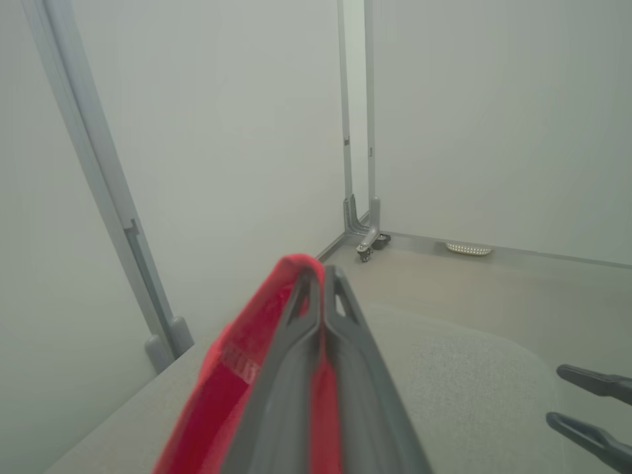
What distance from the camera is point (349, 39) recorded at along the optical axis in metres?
0.909

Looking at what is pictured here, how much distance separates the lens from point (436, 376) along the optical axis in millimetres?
418

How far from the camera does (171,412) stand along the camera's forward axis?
15.07 inches

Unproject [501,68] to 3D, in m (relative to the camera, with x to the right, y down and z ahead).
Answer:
(0.406, -0.368, 0.699)

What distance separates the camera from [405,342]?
0.479 meters

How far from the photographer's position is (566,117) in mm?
669

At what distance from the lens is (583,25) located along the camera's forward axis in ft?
1.974

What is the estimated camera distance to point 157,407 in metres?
0.393

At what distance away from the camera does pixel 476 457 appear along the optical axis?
1.064ft

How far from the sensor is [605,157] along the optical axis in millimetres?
656

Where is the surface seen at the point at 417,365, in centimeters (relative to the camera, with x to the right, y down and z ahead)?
(14.1, 18.0, 43.8)

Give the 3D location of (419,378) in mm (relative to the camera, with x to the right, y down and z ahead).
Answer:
(137, 189, 417)

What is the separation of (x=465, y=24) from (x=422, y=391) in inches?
29.89
